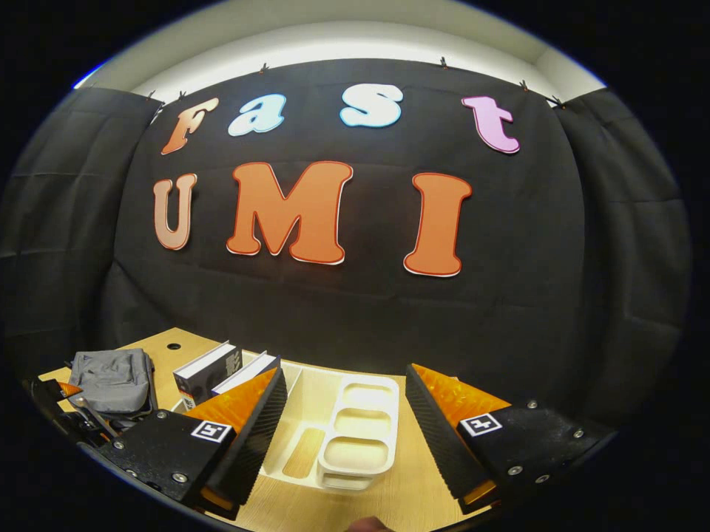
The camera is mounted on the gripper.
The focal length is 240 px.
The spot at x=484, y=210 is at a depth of 580 mm.
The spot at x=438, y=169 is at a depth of 573 mm.
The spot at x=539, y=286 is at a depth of 589 mm.
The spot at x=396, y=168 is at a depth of 579 mm.
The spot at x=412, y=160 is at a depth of 573 mm.
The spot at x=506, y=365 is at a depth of 630 mm.
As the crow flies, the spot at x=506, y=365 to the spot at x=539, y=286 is 322 mm.
